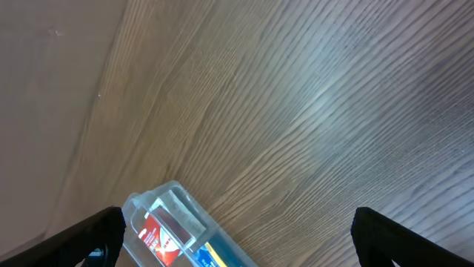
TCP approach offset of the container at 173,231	9.7 in
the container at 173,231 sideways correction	4.4 in left
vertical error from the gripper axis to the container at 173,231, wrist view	10.6 in down
